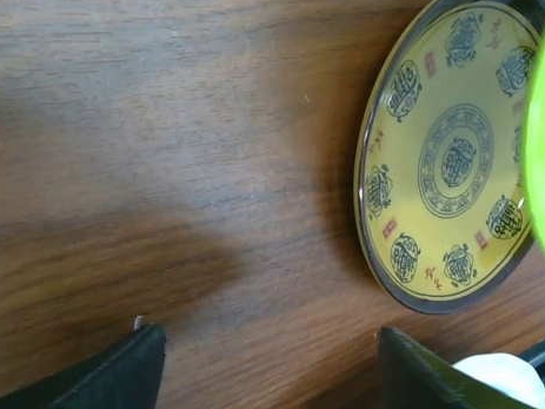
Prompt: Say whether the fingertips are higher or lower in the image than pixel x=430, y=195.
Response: The fingertips are lower in the image.

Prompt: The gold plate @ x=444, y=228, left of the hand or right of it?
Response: That's right.

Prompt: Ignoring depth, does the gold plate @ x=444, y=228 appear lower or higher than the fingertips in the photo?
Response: In the photo, the gold plate @ x=444, y=228 appears higher than the fingertips.

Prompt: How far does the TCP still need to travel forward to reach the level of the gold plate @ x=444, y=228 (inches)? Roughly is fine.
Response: Estimated 3 in.

